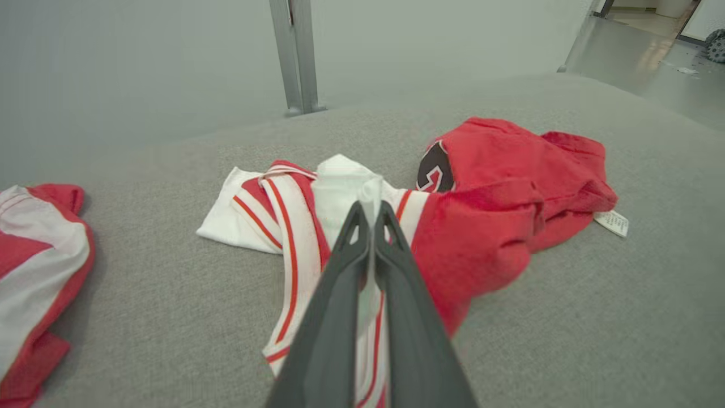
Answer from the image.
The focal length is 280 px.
(1) What's the camera depth reading for the spot at pixel <525, 344>? A rough figure will do. Tell me briefly.
Solution: Around 17 cm.
(2) Determine whether the spot at pixel <499, 43> is located at a distance greater than 120 cm from the camera. Write 1 for yes and 0 for no.
Solution: 0
(3) Camera distance of the spot at pixel <234, 357>? A rough figure will do. Answer in a sentence.
Solution: It's about 15 cm away.
